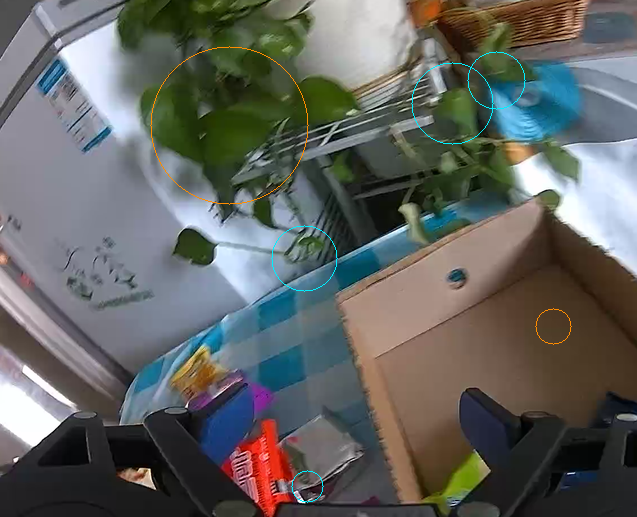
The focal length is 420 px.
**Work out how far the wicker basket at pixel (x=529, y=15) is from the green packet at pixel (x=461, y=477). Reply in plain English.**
The distance is about 18.0 inches.

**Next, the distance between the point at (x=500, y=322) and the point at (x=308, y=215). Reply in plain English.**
Around 17.1 inches, point to point.

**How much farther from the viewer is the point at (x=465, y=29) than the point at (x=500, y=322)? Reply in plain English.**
Looks like 3.7 inches.

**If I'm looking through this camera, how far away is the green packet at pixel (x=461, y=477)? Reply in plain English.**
8.7 inches, roughly.

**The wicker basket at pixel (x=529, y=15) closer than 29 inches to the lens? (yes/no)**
yes

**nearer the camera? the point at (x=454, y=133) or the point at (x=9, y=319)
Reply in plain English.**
The point at (x=454, y=133) is the nearer one.

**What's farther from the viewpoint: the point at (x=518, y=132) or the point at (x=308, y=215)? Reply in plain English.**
Probably the point at (x=308, y=215).

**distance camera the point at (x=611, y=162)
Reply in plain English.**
15.3 inches from the camera.

